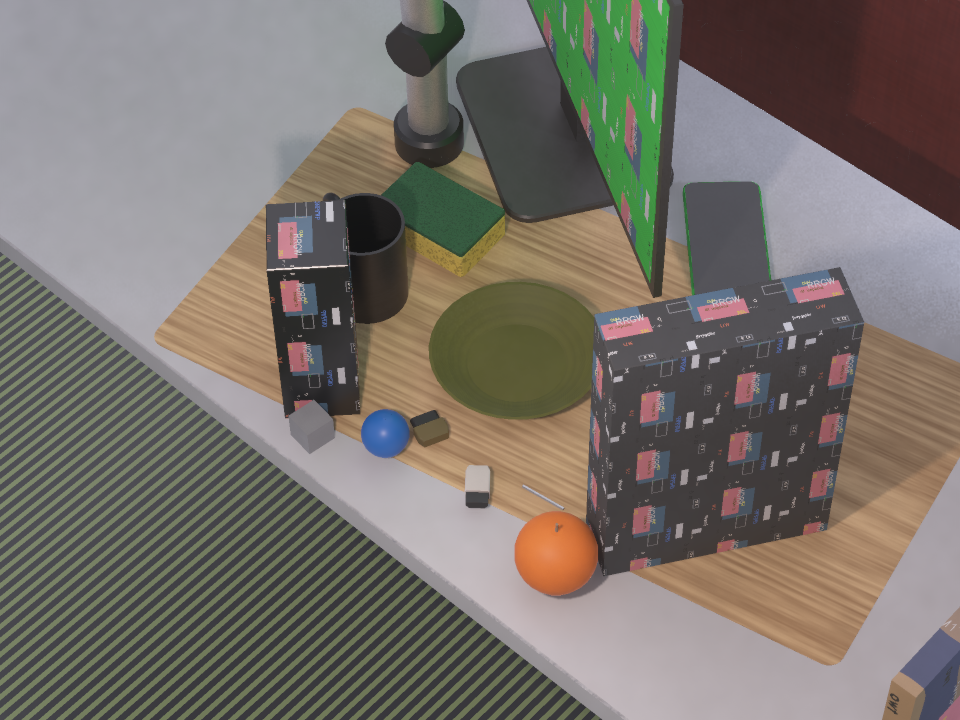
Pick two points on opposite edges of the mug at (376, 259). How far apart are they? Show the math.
True size ≈ 11.7 cm
Opposite edges: (359, 193), (392, 316)
Apparent size = √((392 - 359)² + (316 - 193)²) = 127 px
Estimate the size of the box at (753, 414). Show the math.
True size ≈ 21.4 cm
Opposite edges: (589, 447), (850, 396)
Apparent size = √((850 - 589)² + (447 - 396)²) = 266 px
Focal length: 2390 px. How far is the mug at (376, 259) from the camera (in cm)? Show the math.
Depth = focal length × true size / apparent size = 2390 × 11.7 / 127 = 220.2 cm
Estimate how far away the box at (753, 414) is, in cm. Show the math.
Depth = focal length × true size / apparent size = 2390 × 21.4 / 266 = 192.3 cm
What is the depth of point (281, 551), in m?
2.788
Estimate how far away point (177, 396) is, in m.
2.932
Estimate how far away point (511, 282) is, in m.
2.206
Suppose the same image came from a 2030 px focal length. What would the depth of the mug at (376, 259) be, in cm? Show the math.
Depth = focal length × true size / apparent size = 2030 × 11.7 / 127 = 187.0 cm
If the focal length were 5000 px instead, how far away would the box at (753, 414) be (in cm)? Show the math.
Depth = focal length × true size / apparent size = 5000 × 21.4 / 266 = 402.3 cm
